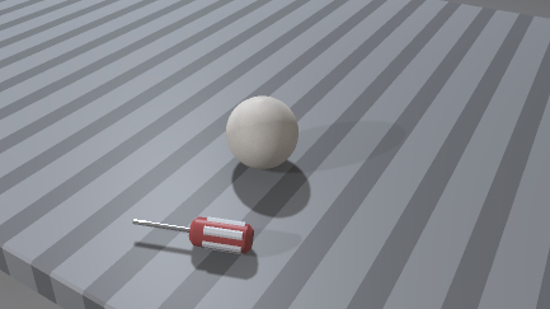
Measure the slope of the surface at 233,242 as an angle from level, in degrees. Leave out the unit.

68

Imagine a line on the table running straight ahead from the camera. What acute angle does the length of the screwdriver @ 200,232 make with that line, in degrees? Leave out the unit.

81

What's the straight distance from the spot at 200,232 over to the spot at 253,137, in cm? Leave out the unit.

8.6

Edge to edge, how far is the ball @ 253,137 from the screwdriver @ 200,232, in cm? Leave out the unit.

6.3

